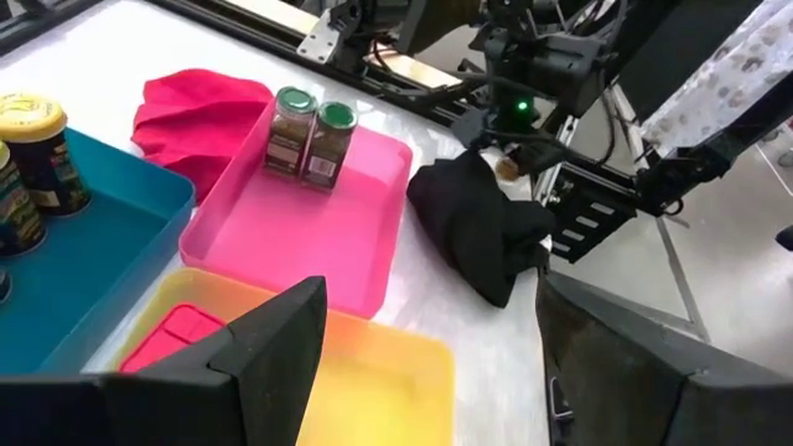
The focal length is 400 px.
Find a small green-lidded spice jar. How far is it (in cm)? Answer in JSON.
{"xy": [337, 119], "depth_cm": 43.8}
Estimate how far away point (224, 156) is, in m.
0.433
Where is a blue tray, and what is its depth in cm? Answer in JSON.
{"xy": [83, 276], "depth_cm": 35.7}
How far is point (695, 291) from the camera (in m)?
2.240
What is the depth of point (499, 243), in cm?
48.1
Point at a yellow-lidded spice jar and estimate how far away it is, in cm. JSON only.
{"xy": [31, 113], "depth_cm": 31.0}
